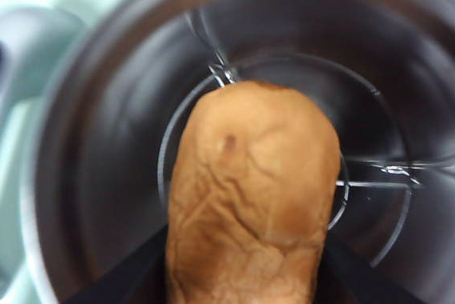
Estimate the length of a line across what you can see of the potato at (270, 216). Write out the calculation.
True span: about 3.9 cm
Edges: (168, 205), (328, 223)
Apparent span = sqrt((328 - 168)^2 + (223 - 205)^2) = 161 px
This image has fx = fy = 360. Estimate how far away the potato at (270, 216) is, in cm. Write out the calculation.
Depth = focal length * true span / apparent span = 360 * 3.9 / 161 = 8.7 cm
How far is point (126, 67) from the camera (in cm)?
14.2
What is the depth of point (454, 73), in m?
0.14
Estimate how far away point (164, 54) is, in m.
0.14
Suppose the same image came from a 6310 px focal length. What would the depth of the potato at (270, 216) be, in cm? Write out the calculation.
Depth = focal length * true span / apparent span = 6310 * 3.9 / 161 = 152.9 cm
